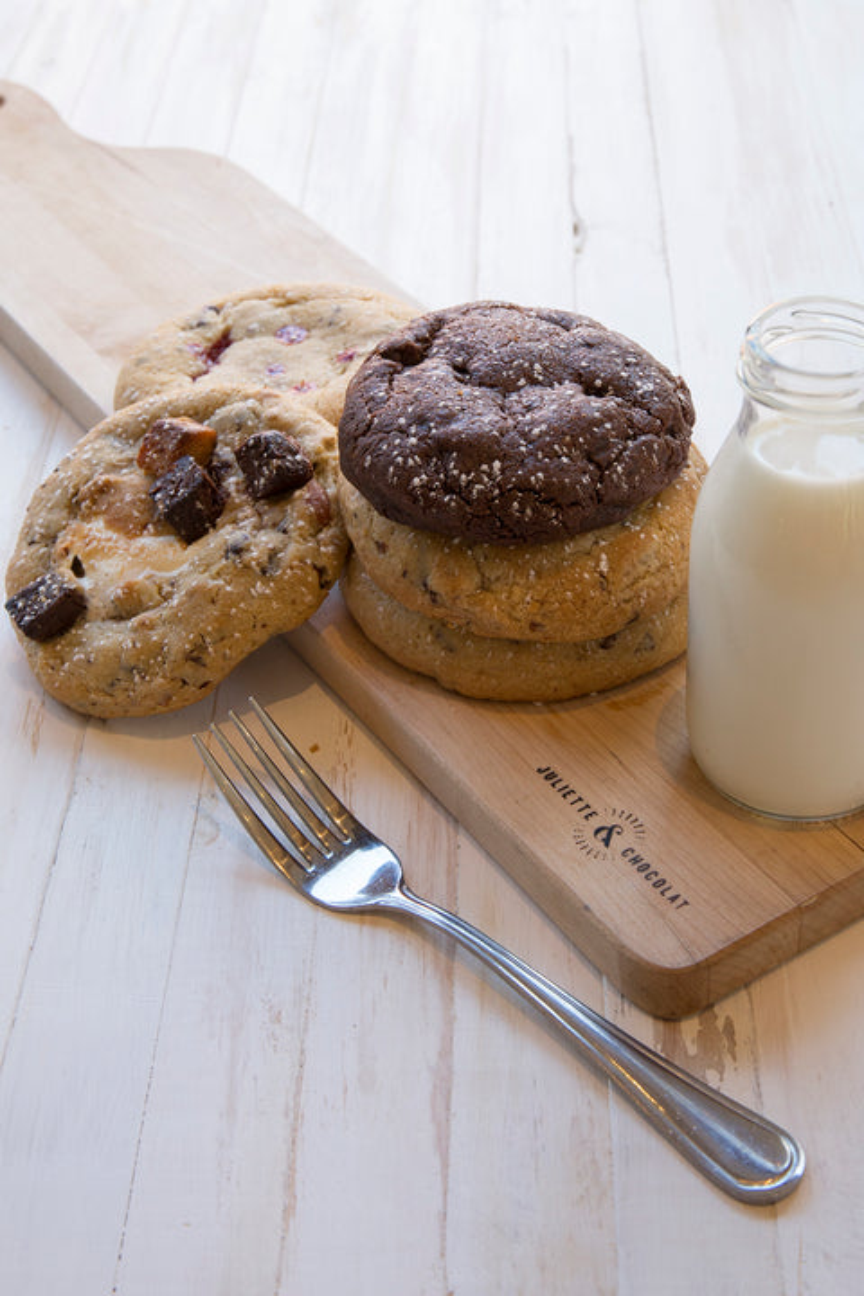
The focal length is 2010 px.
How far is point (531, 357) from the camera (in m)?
0.512
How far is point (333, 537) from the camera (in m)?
0.537
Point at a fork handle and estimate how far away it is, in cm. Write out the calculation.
Pixel: (645, 1077)
Opposite edges: (400, 890), (792, 1188)
Size in the image = √((792 - 400)² + (1188 - 890)²) = 492 px
Physical size ≈ 10.8 cm
Depth = focal length · physical size / size in the image = 2010 · 10.8 / 492 = 44.1 cm
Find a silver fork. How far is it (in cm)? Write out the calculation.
Pixel: (378, 882)
Opposite edges: (195, 737), (789, 1190)
Size in the image = √((789 - 195)² + (1190 - 737)²) = 747 px
Physical size ≈ 17.1 cm
Depth = focal length · physical size / size in the image = 2010 · 17.1 / 747 = 46.0 cm
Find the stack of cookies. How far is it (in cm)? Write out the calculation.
Pixel: (519, 501)
Opposite edges: (465, 306), (569, 695)
Size in the image = √((569 - 465)² + (695 - 306)²) = 403 px
Physical size ≈ 10.1 cm
Depth = focal length · physical size / size in the image = 2010 · 10.1 / 403 = 50.4 cm
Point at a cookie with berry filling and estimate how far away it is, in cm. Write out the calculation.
Pixel: (269, 344)
Opposite edges: (121, 369), (413, 315)
Size in the image = √((413 - 121)² + (369 - 315)²) = 297 px
Physical size ≈ 9.1 cm
Depth = focal length · physical size / size in the image = 2010 · 9.1 / 297 = 61.6 cm
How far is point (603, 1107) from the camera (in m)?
0.450
